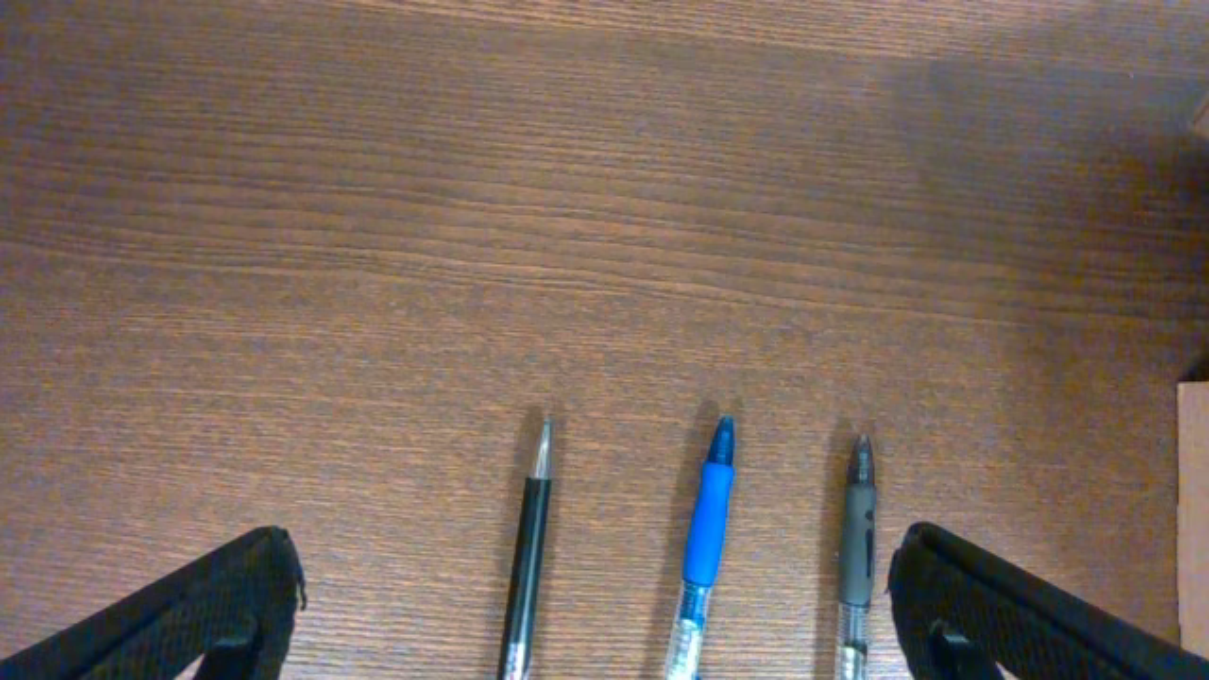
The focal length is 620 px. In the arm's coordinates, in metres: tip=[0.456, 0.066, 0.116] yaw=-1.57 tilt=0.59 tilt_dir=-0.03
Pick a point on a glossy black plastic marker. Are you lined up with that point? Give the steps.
Glossy black plastic marker: at (531, 535)
Going straight down, the gripper lands at: (594, 483)
Error right in the image ≈ -0.021 m
Error up in the image ≈ -0.017 m
Image right, in the arm's axes = (cos(yaw), sin(yaw)) = (cos(-1.57), sin(-1.57)) = (0.001, -1.000)
Image up, in the arm's axes = (-sin(yaw), cos(yaw)) = (1.000, 0.001)
Move = error right × image right + error up × image up = -0.021 × (0.001, -1.000) + (-0.017) × (1.000, 0.001) = (-0.017, 0.021) m
Target = tip + move = (0.456, 0.066) + (-0.017, 0.021) = (0.439, 0.087) m
Distance to move = √((-0.017)² + 0.021²) = 0.027 m
Lined up (within 0.02 m)? 0.027 ≥ 0.02, so no
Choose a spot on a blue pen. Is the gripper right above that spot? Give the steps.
Blue pen: at (707, 531)
Going straight down, the gripper lands at: (594, 483)
Error right in the image ≈ 0.039 m
Error up in the image ≈ -0.015 m
Image right, in the arm's axes = (cos(yaw), sin(yaw)) = (cos(-1.57), sin(-1.57)) = (0.001, -1.000)
Image up, in the arm's axes = (-sin(yaw), cos(yaw)) = (1.000, 0.001)
Move = error right × image right + error up × image up = 0.039 × (0.001, -1.000) + (-0.015) × (1.000, 0.001) = (-0.015, -0.039) m
Target = tip + move = (0.456, 0.066) + (-0.015, -0.039) = (0.441, 0.027) m
Distance to move = √((-0.015)² + (-0.039)²) = 0.042 m
Lined up (within 0.02 m)? 0.042 ≥ 0.02, so no
